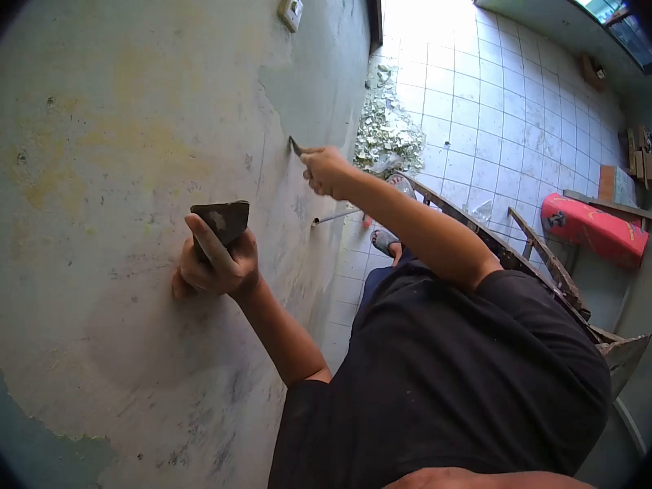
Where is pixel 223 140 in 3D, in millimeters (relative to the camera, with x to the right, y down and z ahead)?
(-130, -132, 280)

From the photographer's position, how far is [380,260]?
1764 mm

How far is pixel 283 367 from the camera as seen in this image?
1.291 ft

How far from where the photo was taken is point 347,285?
1862 mm

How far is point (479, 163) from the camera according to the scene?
4.901ft

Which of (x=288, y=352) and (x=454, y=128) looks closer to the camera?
(x=288, y=352)

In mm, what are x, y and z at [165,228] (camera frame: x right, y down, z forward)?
(-161, -16, 216)

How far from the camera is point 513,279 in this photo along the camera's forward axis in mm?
263

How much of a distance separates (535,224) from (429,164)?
995 mm

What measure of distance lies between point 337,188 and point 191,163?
23.4 cm

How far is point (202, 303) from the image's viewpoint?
0.989 feet

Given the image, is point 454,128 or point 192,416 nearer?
point 192,416

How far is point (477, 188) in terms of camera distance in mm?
1545

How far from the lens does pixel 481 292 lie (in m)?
0.285

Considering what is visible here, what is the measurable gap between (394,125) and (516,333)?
1644 millimetres

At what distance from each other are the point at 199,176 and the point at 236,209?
0.082 m

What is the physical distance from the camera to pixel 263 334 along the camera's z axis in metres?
0.369

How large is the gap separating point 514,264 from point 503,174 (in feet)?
4.481

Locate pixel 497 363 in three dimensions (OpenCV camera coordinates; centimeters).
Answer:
(16.7, 11.5, 18.1)

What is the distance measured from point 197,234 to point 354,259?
5.708 ft
